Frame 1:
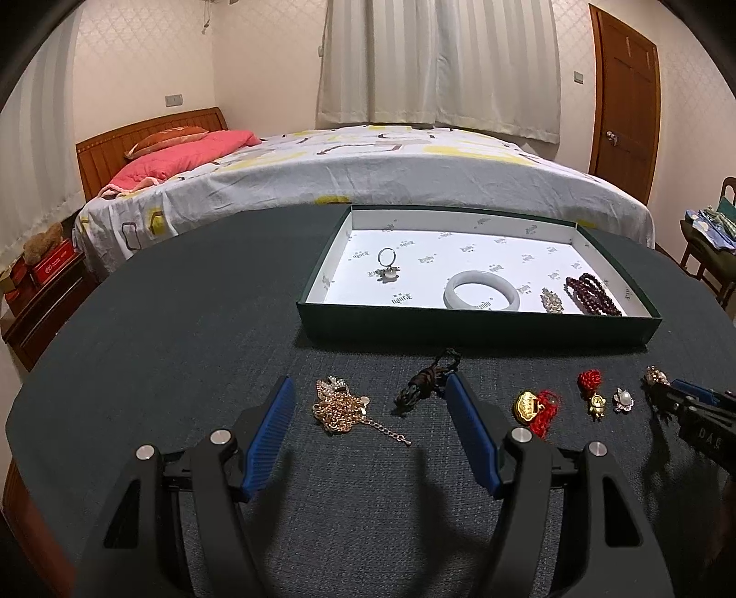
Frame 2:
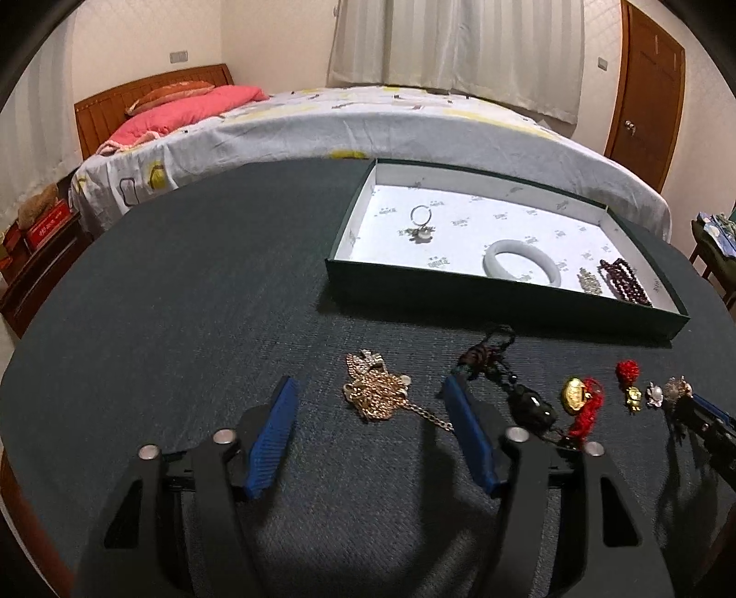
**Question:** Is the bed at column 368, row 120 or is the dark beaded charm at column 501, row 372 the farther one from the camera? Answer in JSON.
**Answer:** {"value": "bed"}

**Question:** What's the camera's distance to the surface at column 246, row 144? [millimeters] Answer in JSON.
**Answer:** {"value_mm": 496}

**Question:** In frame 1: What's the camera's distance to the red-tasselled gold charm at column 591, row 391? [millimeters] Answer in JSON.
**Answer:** {"value_mm": 146}

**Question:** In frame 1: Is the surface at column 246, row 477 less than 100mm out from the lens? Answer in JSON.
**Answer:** {"value": true}

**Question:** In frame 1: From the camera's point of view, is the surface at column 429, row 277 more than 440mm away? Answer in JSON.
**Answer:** {"value": false}

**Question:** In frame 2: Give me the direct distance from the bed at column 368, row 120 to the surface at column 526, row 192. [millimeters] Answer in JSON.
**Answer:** {"value_mm": 336}

